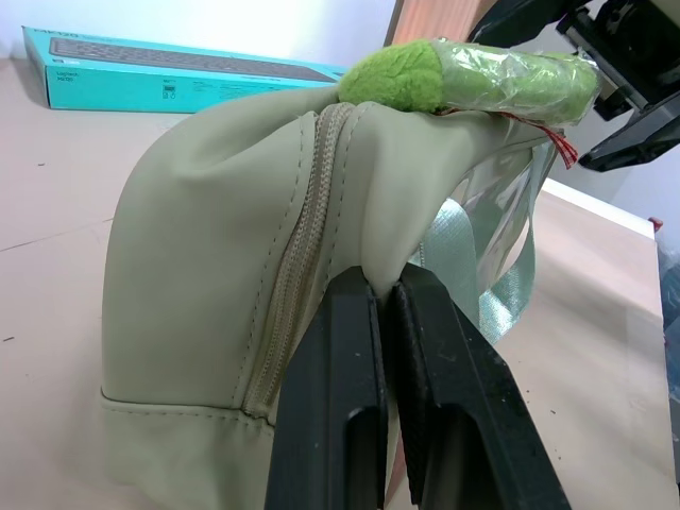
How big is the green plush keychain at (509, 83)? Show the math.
Real size ≈ 6.9 cm
Edges: (353, 68), (597, 92)
Size in the image = √((597 - 353)² + (92 - 68)²) = 245 px
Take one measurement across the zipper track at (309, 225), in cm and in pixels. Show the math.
Real size ≈ 8.0 cm
Edges: (261, 412), (341, 103)
Size in the image = √((341 - 261)² + (412 - 103)²) = 319 px
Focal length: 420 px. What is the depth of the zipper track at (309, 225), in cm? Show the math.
Depth = focal length × real size / size in the image = 420 × 8.0 / 319 = 10.5 cm
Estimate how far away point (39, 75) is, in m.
0.429
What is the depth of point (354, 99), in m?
0.106
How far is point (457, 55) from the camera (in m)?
0.098
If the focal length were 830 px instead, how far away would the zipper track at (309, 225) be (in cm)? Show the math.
Depth = focal length × real size / size in the image = 830 × 8.0 / 319 = 20.8 cm
